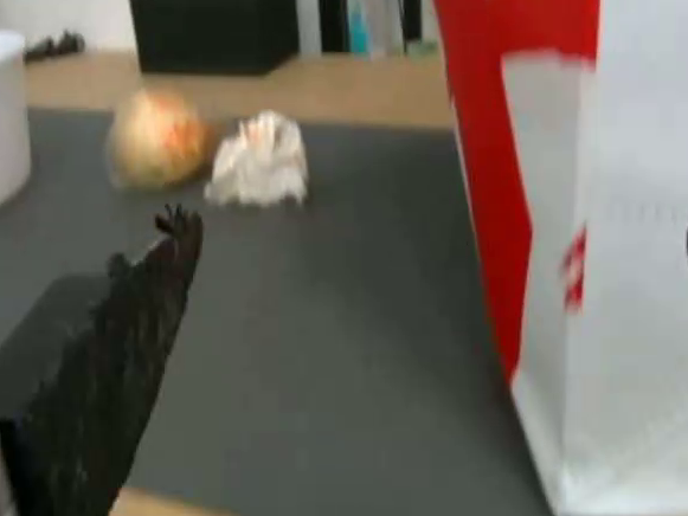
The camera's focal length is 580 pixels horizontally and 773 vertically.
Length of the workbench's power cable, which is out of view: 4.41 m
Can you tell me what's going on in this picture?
A dark gripper finger reaches over a dark grey surface holding a crumpled white item, a roundish tan and orange item, and a large red-and-white bag or carton.
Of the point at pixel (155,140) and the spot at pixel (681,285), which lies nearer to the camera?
It looks like the spot at pixel (681,285) is nearer.
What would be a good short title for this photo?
Gripper over a cluttered tabletop
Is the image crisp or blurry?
Rather blurry
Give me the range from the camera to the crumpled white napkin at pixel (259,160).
About 489mm from the camera.
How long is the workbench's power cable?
The power cable is 4.41 m long.
